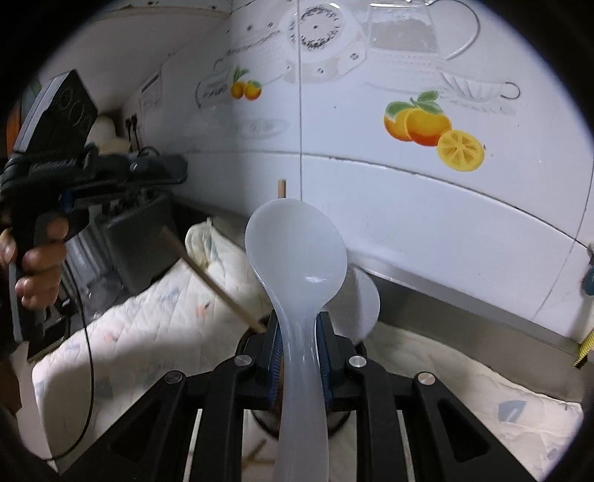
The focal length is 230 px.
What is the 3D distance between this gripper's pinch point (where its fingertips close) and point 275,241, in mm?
52

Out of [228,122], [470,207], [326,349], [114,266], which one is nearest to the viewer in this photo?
[326,349]

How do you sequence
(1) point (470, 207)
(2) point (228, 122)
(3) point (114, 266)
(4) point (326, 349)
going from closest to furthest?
(4) point (326, 349)
(1) point (470, 207)
(2) point (228, 122)
(3) point (114, 266)

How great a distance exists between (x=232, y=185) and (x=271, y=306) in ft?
0.690

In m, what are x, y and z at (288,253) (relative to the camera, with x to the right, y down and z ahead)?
(-0.006, -0.002, 0.145)

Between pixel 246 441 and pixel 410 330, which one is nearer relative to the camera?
pixel 246 441

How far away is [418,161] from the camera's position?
18.0 cm

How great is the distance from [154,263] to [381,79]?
1.528ft

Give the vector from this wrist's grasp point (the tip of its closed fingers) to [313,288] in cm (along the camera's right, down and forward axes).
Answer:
(0.8, -1.7, 0.7)

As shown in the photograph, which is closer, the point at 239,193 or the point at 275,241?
the point at 275,241

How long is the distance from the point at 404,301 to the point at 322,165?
180 mm

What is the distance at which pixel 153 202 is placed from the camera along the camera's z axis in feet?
1.157

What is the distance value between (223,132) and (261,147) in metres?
0.090

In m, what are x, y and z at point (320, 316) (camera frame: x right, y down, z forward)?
(0.012, 0.032, 0.117)

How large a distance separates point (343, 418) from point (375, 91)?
1.087 feet

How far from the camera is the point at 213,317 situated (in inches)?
12.94

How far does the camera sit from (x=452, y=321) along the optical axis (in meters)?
0.200

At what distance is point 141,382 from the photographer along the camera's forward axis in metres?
0.220

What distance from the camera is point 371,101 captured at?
0.576 ft

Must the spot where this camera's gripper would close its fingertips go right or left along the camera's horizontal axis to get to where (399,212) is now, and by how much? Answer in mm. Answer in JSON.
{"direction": "right", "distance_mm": 104}

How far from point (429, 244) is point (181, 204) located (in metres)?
0.473

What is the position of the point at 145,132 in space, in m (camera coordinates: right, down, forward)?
(-0.465, -0.375, 0.499)

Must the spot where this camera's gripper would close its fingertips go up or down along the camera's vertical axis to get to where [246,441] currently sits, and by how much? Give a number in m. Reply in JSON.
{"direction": "down", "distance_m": 0.162}

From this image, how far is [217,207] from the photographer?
414 mm

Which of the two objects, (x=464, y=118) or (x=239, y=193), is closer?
(x=464, y=118)

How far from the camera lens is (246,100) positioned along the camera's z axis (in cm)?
25.8

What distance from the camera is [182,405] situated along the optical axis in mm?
57
